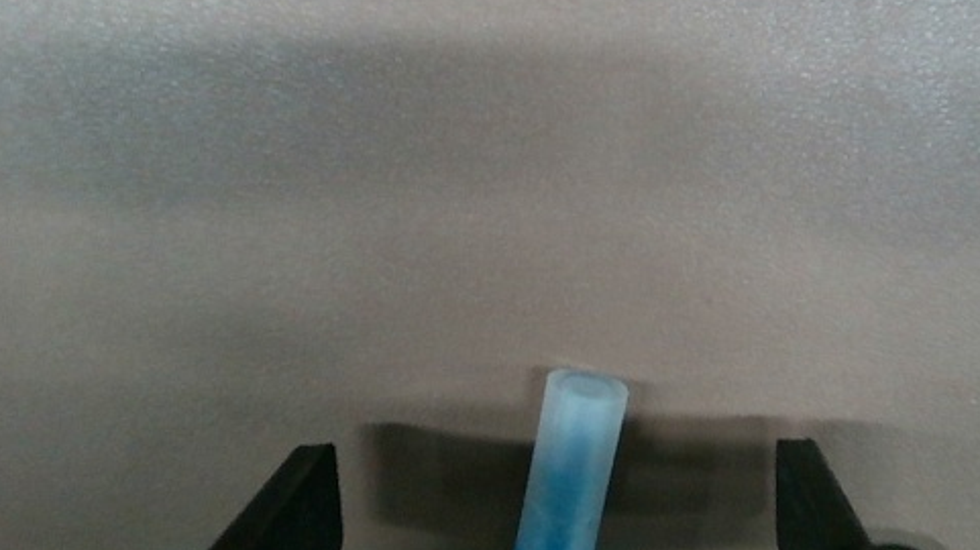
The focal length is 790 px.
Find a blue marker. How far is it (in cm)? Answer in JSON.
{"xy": [561, 514], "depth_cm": 14.9}
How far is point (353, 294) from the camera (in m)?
0.15
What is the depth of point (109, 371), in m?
0.16
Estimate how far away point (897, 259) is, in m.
0.15
